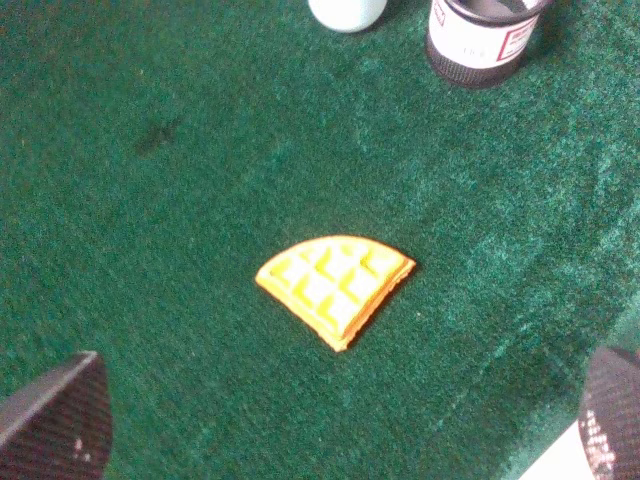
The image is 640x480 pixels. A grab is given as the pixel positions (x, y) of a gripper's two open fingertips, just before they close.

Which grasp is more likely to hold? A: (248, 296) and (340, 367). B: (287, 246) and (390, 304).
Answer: B

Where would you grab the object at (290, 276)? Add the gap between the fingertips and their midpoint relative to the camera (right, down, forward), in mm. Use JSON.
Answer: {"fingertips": [[302, 331], [370, 237]], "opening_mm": 88, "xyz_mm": [8, 30, 456]}

